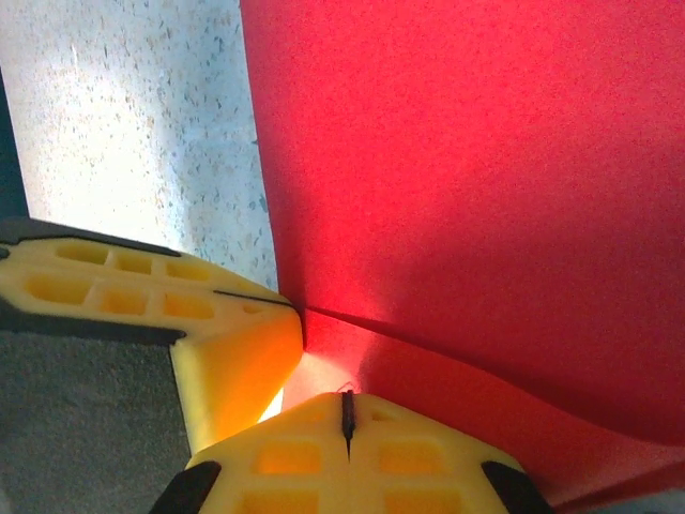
* **the point at (41,281) depth value:** 7.8 cm.
* **the point at (272,50) depth value:** 9.5 cm.
* **the point at (556,418) depth value:** 6.1 cm.
